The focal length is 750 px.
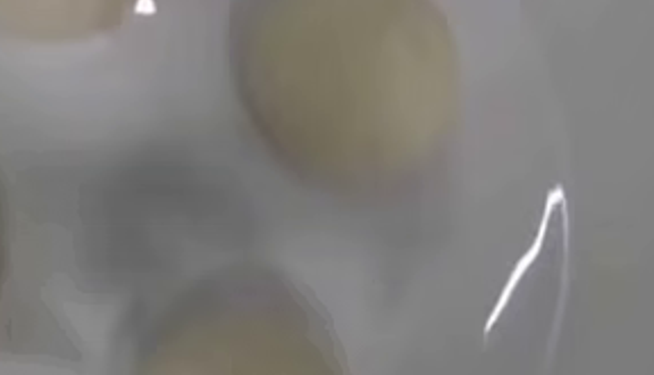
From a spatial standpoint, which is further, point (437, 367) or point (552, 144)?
point (552, 144)

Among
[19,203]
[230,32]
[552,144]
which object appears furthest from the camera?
[552,144]

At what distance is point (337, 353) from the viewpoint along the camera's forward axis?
11.16 inches

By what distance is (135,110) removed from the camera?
0.276 metres

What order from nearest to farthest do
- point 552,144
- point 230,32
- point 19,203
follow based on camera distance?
1. point 19,203
2. point 230,32
3. point 552,144

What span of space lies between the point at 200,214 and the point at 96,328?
2.24 inches

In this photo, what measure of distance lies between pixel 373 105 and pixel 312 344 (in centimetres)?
9.6

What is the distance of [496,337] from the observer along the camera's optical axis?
30.8 cm

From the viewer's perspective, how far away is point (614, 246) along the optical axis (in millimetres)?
337

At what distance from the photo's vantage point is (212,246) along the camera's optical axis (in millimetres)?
275

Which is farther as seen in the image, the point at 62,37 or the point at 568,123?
the point at 568,123

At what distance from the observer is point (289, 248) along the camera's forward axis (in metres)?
0.286

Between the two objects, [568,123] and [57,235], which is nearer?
[57,235]

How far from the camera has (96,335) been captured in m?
0.255

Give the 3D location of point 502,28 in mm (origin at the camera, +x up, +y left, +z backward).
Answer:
(64, -71, -325)

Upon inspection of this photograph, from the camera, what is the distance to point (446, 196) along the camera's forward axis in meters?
0.310

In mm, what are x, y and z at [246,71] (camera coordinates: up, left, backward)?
(44, 32, -290)

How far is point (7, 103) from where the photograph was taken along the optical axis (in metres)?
0.261

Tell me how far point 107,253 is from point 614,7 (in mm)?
255

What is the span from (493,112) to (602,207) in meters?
0.069

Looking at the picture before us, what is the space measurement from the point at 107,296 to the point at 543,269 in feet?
0.593

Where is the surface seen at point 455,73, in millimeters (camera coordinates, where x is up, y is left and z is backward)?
(44, -50, -310)

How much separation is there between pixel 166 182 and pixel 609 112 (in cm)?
20.2
